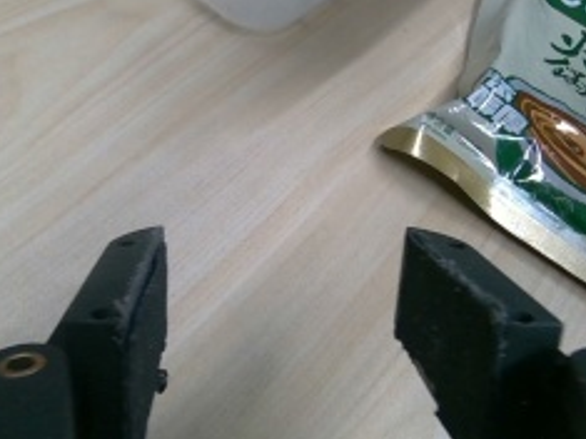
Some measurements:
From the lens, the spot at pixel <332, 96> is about 21.8 centimeters away.
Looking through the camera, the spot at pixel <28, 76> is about 18.6 centimeters away.
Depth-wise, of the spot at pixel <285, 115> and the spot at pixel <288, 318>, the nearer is the spot at pixel <288, 318>.
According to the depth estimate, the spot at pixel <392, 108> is 22.3 centimeters from the camera.
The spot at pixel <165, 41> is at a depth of 21.1 centimeters.
